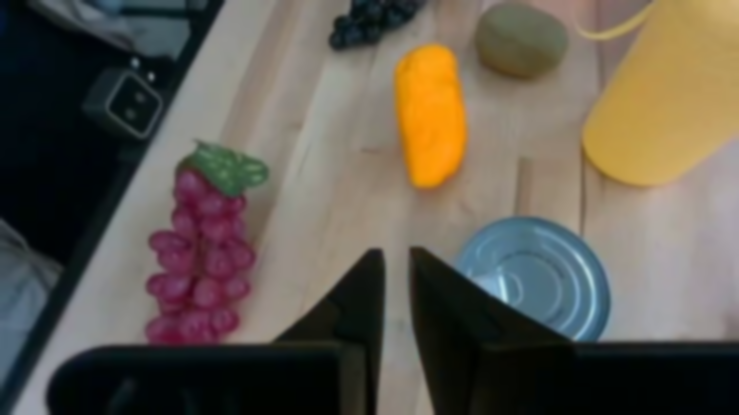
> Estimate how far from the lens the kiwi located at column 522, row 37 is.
The kiwi located at column 522, row 37 sits about 27.7 centimetres away.
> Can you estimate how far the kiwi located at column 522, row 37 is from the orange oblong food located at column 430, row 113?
The distance is about 9.8 centimetres.
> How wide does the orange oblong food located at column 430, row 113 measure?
About 4.7 centimetres across.
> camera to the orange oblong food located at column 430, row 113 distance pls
Close to 25.5 centimetres.
